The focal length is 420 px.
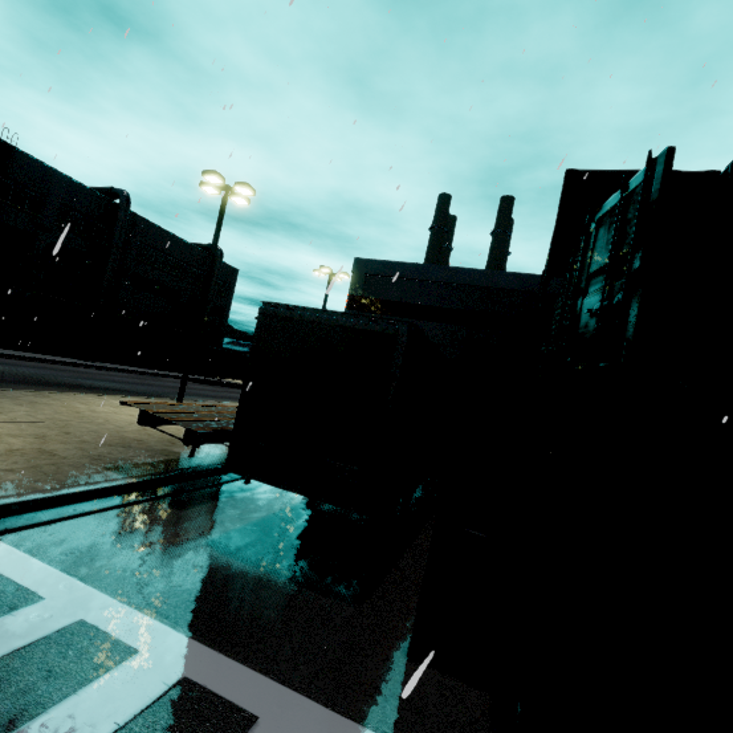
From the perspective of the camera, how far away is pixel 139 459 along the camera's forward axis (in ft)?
32.6

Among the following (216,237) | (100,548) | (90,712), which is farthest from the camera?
(216,237)

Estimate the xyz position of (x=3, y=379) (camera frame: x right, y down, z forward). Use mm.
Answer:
(-16732, 598, 18998)

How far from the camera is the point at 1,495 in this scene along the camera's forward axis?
6.36m

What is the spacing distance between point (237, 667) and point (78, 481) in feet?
17.5

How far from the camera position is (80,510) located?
6.87 metres

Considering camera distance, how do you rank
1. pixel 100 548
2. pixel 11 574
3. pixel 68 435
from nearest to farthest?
pixel 11 574 < pixel 100 548 < pixel 68 435

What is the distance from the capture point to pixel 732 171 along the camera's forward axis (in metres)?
7.51

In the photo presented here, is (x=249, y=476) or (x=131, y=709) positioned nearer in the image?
(x=131, y=709)

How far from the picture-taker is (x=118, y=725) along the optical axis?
10.7ft

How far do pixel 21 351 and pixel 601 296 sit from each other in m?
41.6

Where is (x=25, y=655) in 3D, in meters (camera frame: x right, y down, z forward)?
(-3.10, 2.62, 3.75)

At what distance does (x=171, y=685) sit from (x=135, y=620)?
1081 millimetres

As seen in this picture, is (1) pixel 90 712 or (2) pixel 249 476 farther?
(2) pixel 249 476

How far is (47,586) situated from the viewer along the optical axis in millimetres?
4796

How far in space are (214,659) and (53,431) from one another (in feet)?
30.9

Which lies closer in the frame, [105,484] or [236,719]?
[236,719]

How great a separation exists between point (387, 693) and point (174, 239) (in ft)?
164

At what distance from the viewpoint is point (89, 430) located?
38.7 feet

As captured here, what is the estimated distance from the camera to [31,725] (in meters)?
3.11

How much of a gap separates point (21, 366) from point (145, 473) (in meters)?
23.6

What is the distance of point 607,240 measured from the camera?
4093mm

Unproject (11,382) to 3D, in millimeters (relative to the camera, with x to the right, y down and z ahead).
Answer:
(-16117, 709, 18719)
